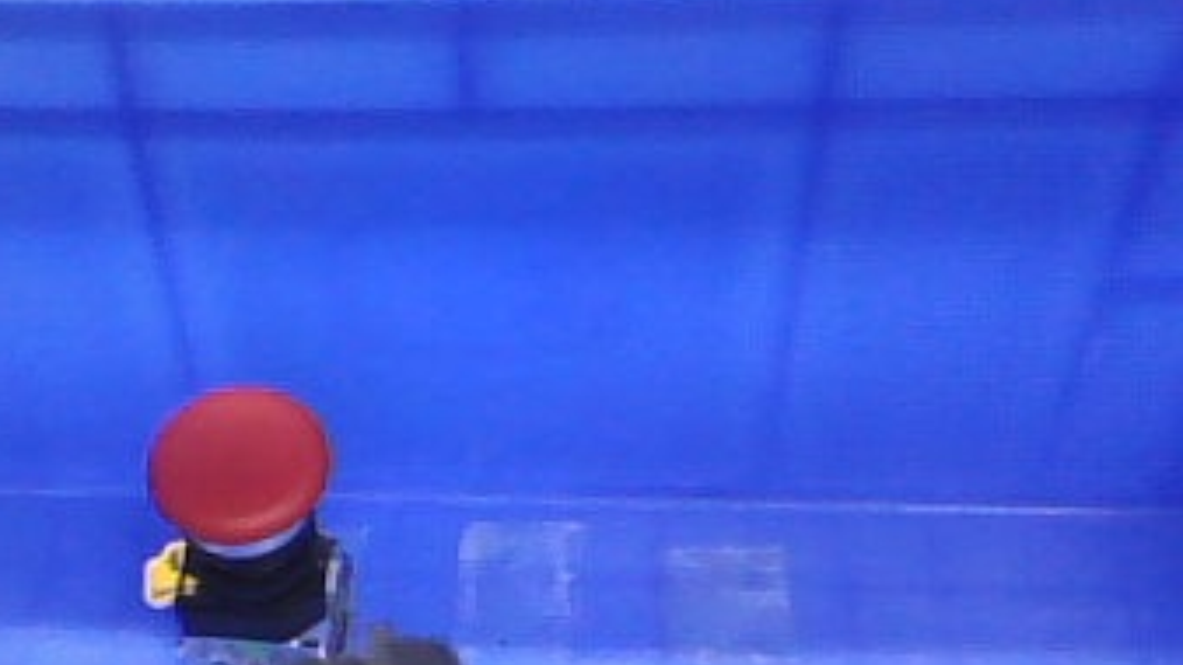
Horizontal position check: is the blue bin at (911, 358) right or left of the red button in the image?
Right
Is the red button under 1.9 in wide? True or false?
True
